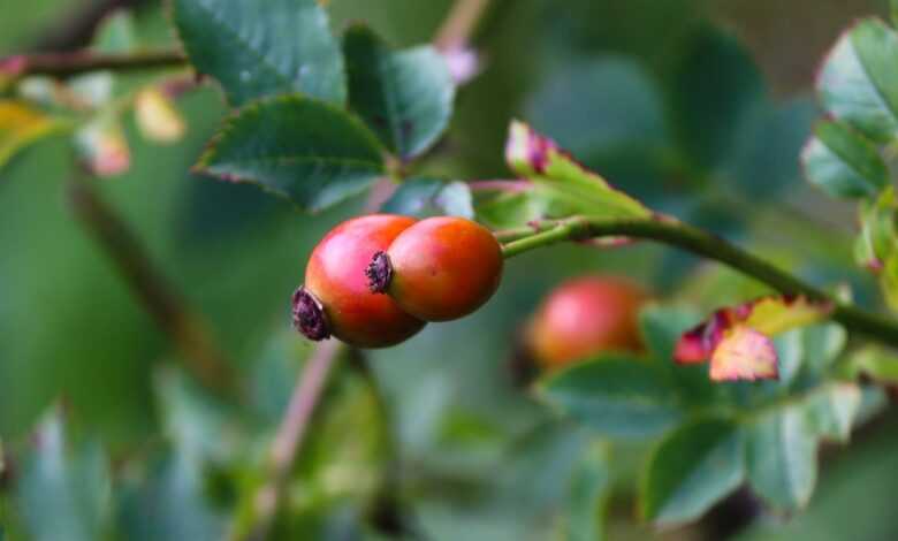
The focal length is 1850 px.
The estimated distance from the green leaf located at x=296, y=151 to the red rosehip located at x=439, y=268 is 52 millimeters.
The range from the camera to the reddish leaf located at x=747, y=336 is 263 millimeters.
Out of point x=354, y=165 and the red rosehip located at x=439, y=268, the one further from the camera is point x=354, y=165.
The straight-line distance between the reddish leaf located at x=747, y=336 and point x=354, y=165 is 67 millimeters.
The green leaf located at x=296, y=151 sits 281 millimeters from the camera.
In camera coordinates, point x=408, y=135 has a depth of 296 millimeters.
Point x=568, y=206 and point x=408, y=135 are 35 millimeters apart.
